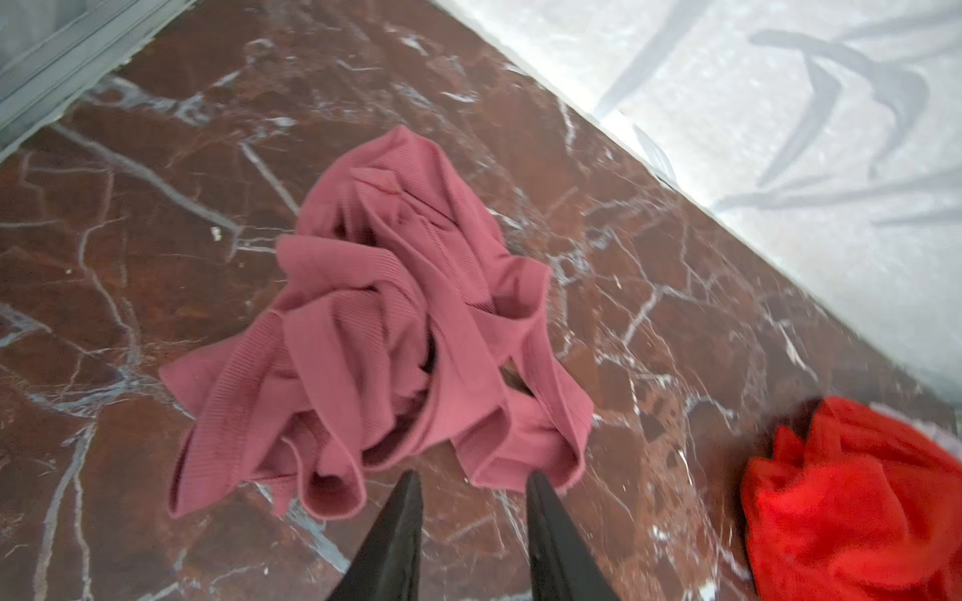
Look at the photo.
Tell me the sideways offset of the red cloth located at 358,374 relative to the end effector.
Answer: Left 5.7 centimeters
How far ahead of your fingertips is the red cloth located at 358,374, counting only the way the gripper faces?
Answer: 7.2 centimeters
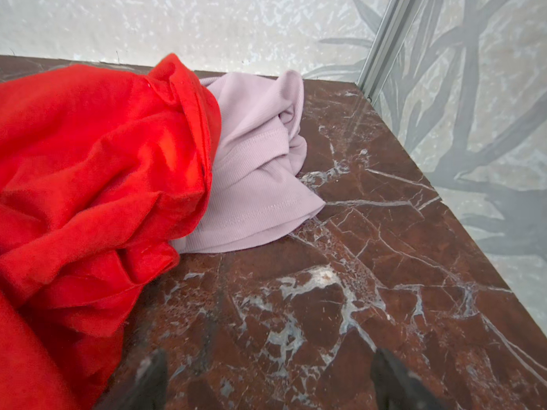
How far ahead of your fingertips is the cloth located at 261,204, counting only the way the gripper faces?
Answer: 14.2 centimeters
